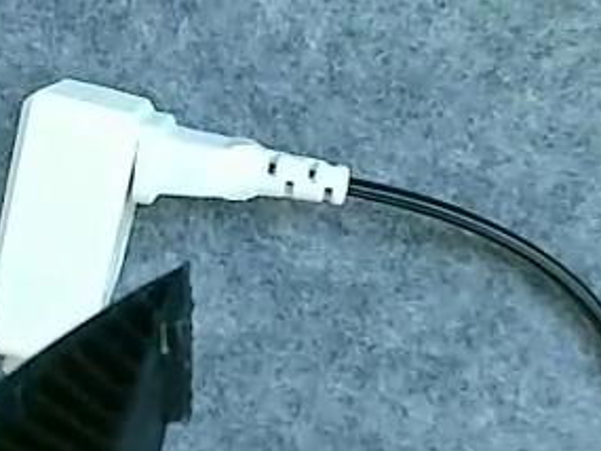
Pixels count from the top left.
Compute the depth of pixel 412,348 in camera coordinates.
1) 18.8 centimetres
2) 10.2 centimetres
1) 18.8 centimetres
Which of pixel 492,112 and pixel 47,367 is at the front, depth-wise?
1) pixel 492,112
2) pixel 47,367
2) pixel 47,367
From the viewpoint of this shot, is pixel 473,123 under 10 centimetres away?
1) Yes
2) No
2) No
